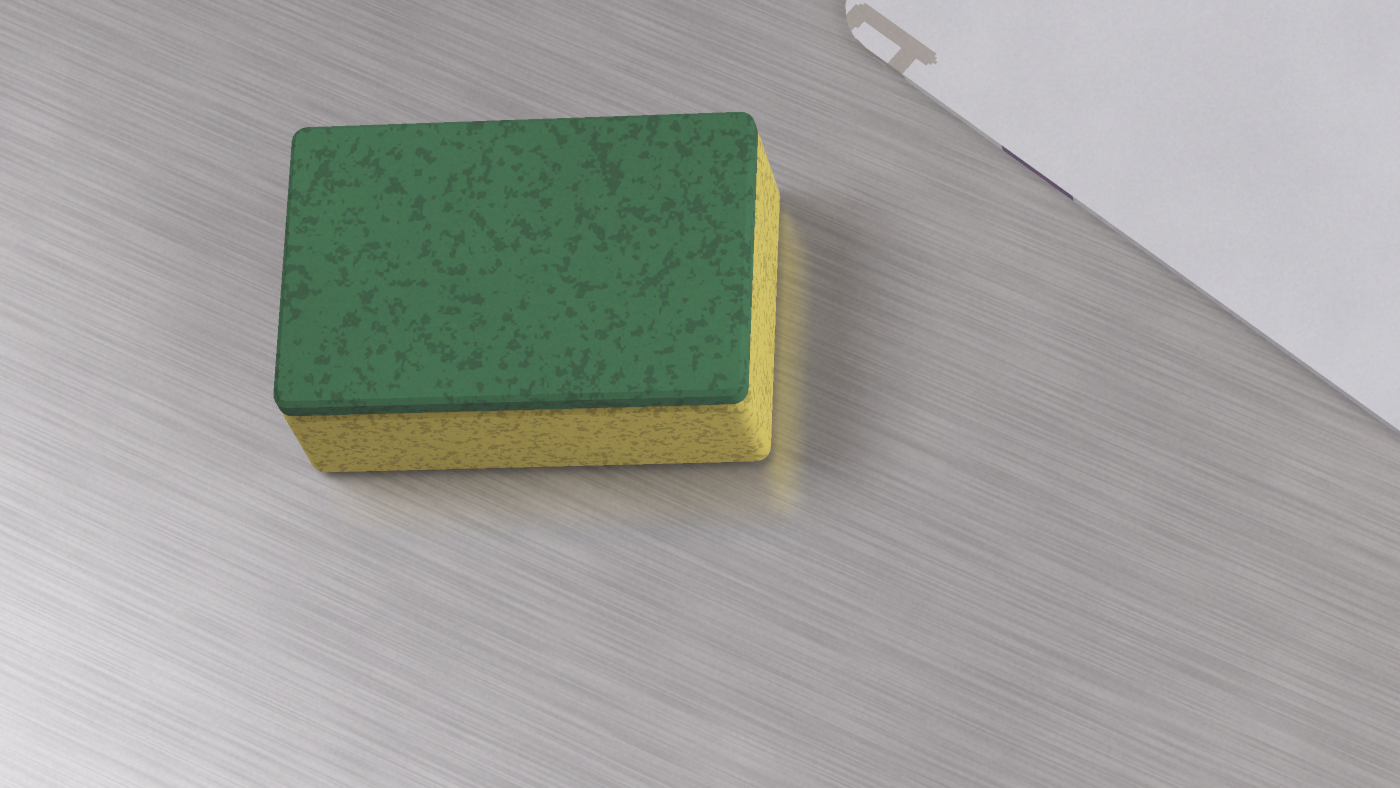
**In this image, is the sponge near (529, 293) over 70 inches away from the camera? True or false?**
False.

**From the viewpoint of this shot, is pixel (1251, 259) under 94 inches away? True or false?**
True.

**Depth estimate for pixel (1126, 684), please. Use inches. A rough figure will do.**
41 inches.

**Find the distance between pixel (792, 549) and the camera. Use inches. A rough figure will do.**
42 inches.

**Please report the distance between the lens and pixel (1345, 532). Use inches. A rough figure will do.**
41 inches.

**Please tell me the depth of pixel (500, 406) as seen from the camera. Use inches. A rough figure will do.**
41 inches.

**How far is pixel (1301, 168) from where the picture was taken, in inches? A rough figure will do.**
42 inches.

